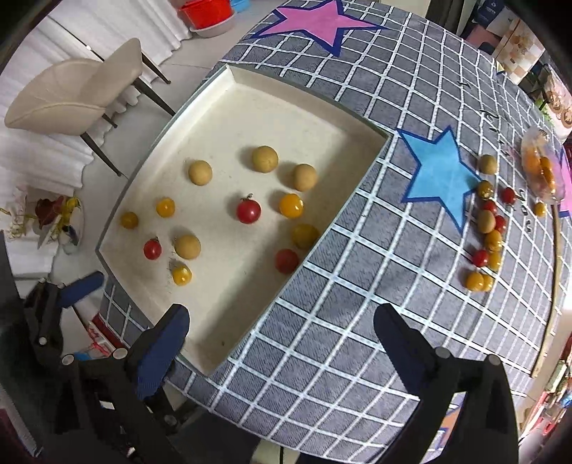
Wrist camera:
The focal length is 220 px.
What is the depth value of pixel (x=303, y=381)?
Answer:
19.7 cm.
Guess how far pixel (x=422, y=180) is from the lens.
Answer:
19.2 cm.
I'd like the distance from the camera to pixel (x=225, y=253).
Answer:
21.4 cm.
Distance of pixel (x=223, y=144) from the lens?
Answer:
22.4 cm.
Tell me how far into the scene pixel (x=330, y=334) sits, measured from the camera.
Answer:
19.7 cm.
